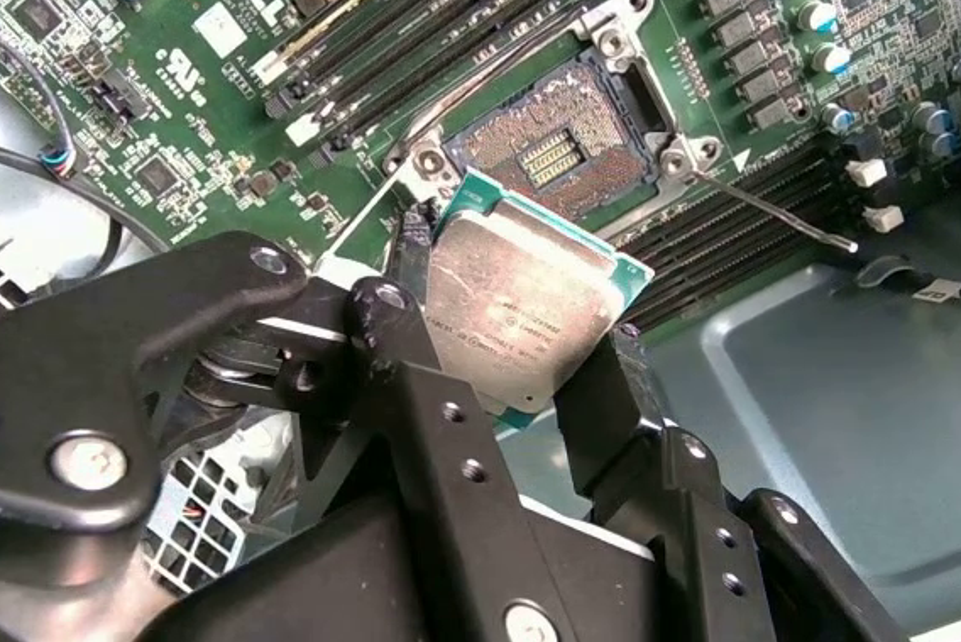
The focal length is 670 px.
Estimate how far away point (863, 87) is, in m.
0.221
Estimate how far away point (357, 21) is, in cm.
20.9
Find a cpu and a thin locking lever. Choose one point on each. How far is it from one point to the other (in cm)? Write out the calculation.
Cpu: pixel (506, 288), depth ≈ 14.1 cm
Thin locking lever: pixel (794, 222), depth ≈ 24.5 cm
Offset in the image plane ≈ 11.8 cm
Depth offset = 24.5 − 14.1 = 10.4 cm
Total distance = √(offset in the image plane² + depth offset²) = √(11.8² + 10.4²) = 15.7 cm
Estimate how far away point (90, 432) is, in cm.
6.5
